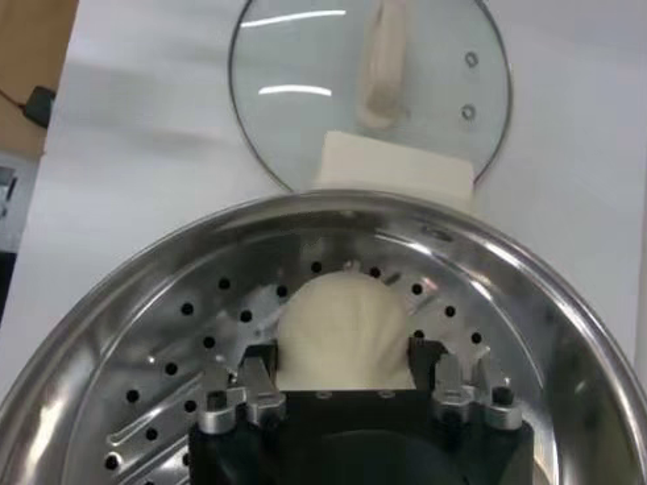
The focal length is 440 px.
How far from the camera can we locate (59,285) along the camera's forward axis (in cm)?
38.0

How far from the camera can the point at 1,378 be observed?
36.6 centimetres

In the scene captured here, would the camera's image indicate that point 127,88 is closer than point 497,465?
No

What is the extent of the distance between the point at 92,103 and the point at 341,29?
0.818 ft

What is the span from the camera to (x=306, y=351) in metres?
0.227

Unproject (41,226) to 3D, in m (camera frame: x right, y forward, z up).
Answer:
(-0.254, 0.390, 0.015)

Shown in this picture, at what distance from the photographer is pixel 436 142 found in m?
0.428

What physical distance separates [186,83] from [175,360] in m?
0.284

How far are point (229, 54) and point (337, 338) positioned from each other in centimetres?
31.9

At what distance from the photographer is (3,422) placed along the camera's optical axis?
16.3 centimetres

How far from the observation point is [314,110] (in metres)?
0.418

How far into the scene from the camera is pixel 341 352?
22.4 centimetres

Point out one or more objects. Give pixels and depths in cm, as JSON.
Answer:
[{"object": "tray", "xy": [165, 381], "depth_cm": 24.0}]

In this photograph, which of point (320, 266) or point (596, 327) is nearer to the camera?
point (596, 327)

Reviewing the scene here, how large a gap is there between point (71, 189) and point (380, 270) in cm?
30.4

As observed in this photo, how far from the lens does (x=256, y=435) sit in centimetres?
14.1

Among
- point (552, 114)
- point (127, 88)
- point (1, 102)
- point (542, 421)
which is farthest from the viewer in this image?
point (1, 102)

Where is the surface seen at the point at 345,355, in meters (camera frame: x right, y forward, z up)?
(0.012, 0.223, -0.058)
